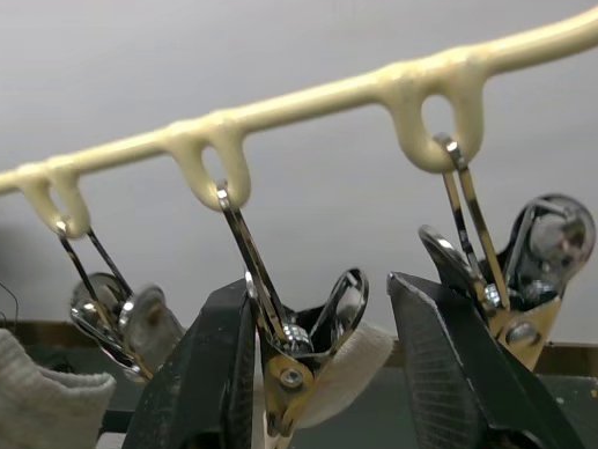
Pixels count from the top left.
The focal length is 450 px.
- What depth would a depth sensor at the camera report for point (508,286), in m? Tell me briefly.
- The camera is 0.096 meters from point (508,286).
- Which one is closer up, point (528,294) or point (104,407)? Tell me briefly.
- The nearer one is point (528,294).
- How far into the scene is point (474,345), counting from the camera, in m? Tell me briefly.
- 0.070 meters or so.
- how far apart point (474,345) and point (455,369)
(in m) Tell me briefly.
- About 0.005 meters apart.
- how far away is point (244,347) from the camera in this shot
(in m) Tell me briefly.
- Its depth is about 0.076 meters.
